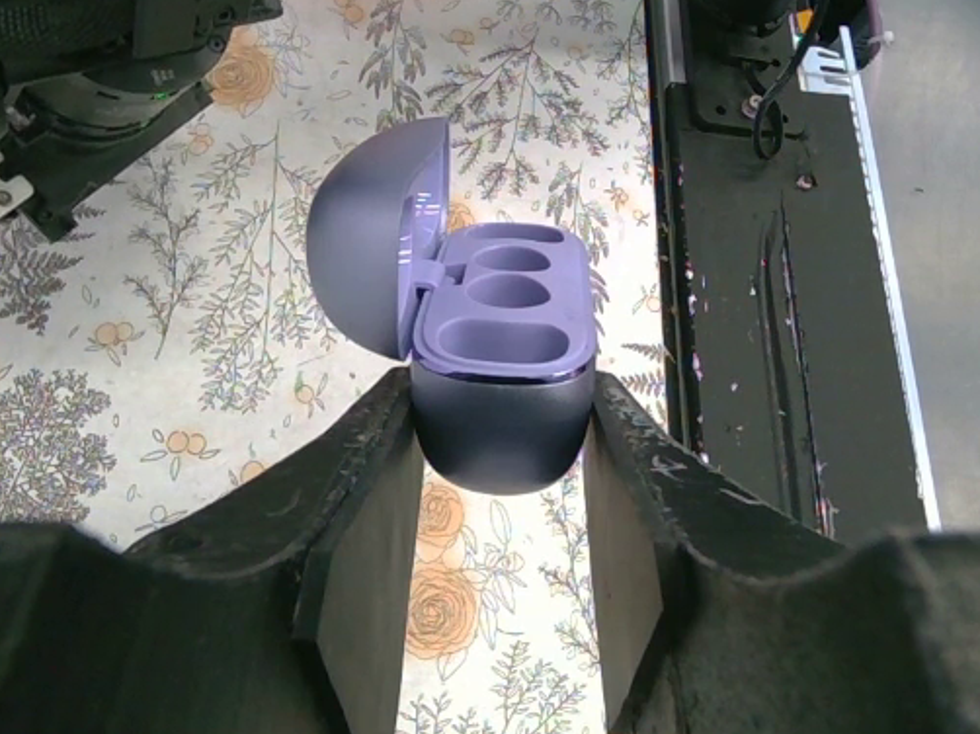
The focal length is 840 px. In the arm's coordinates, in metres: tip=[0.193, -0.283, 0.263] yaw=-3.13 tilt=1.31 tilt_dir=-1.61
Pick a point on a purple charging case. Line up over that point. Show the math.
Purple charging case: at (465, 303)
Going straight down, the gripper lands at: (501, 389)
Gap right in the image ≈ -0.010 m
Gap up in the image ≈ 0.005 m
Image right, in the arm's axes = (cos(yaw), sin(yaw)) = (cos(-3.13), sin(-3.13)) = (-1.000, -0.012)
Image up, in the arm's axes = (-sin(yaw), cos(yaw)) = (0.012, -1.000)
Move = gap right · image right + gap up · image up = -0.010 · (-1.000, -0.012) + 0.005 · (0.012, -1.000) = (0.010, -0.005) m
Goal = tip + move = (0.193, -0.283) + (0.010, -0.005) = (0.203, -0.288) m
Distance to move = √(0.010² + (-0.005)²) = 0.011 m
Lined up before the move (within 0.02 m)? 0.011 < 0.02, so yes
